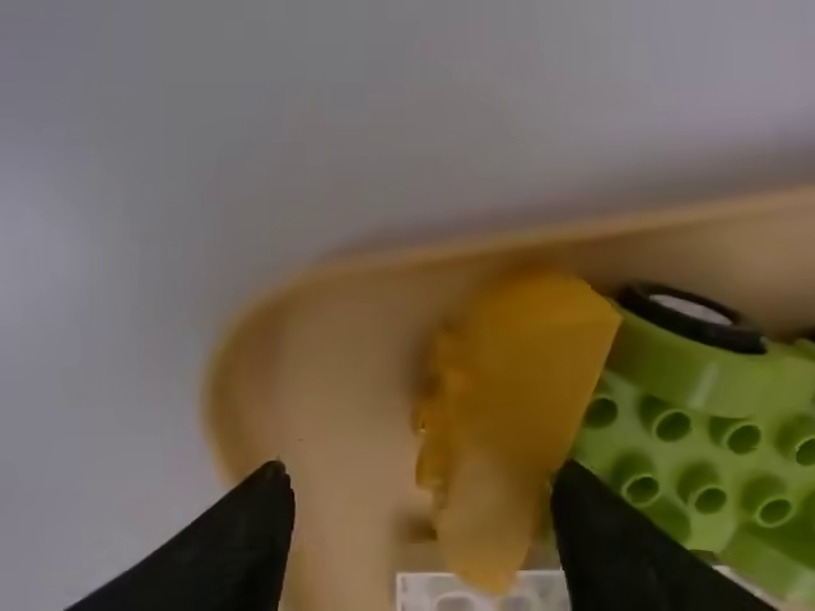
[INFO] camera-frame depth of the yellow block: 9 cm
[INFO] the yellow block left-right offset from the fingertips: 2 cm right
